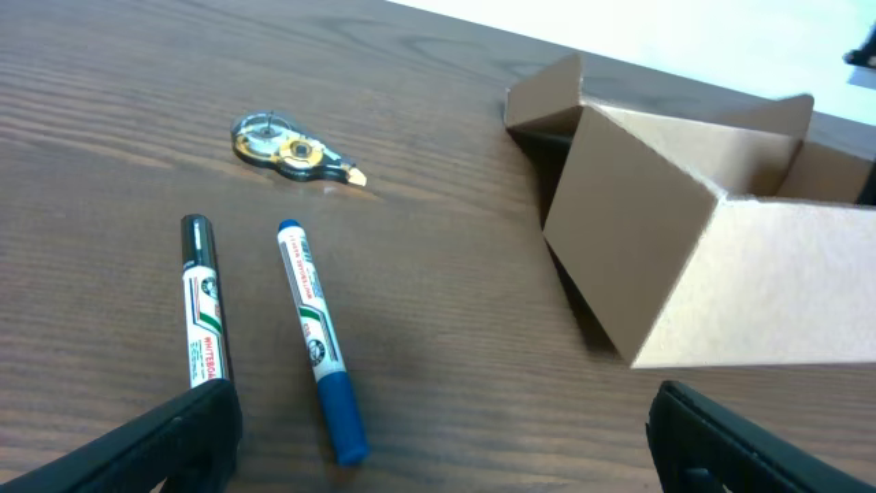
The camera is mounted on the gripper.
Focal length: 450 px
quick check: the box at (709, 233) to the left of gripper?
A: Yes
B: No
B
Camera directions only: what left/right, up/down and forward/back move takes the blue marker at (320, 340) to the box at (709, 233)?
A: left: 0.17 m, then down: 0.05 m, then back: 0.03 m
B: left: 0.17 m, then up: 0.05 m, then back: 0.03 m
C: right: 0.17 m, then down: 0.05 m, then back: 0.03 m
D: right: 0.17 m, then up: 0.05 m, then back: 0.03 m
D
